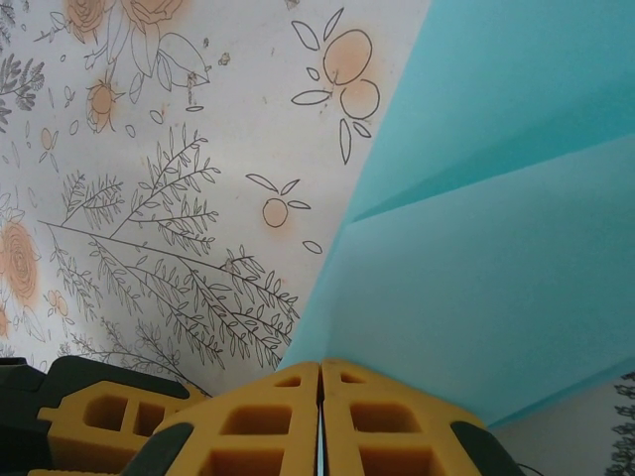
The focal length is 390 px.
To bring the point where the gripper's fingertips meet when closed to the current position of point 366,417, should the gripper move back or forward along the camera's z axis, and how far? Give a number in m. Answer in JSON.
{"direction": "back", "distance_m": 0.020}

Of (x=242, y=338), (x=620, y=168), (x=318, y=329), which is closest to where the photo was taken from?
(x=620, y=168)

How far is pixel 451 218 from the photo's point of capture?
0.07 m

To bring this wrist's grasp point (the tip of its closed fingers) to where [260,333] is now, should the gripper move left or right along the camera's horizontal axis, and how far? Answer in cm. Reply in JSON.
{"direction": "left", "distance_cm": 1.8}

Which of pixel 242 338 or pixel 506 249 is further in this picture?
pixel 242 338

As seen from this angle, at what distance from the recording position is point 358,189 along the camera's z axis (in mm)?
91

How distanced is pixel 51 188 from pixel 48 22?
0.07 meters

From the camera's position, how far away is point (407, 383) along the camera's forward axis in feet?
0.27

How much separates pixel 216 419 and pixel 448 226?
2.13 inches

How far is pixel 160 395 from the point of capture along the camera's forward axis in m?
0.12

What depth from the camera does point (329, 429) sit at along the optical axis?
0.206 ft

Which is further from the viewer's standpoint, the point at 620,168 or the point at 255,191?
the point at 255,191

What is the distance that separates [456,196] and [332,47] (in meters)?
0.05

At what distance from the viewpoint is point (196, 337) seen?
0.13 meters

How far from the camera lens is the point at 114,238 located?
15.2 cm

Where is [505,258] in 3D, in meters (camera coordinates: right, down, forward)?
(0.033, 0.004, 0.069)

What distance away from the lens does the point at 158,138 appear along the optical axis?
129mm

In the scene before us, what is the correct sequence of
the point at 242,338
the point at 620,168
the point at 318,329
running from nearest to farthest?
the point at 620,168, the point at 318,329, the point at 242,338

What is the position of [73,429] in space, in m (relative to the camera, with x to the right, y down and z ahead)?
(-0.061, 0.048, 0.096)

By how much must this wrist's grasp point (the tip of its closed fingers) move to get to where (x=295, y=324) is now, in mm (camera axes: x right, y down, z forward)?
(-7, -10, 14)

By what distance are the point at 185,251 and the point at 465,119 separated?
0.10m

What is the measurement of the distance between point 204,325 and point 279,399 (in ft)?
0.21

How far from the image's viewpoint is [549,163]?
0.214 ft

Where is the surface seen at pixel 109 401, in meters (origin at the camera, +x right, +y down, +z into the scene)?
(-0.059, 0.046, 0.109)

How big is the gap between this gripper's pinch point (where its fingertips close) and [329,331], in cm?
1.2

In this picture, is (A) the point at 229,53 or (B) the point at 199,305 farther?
(B) the point at 199,305
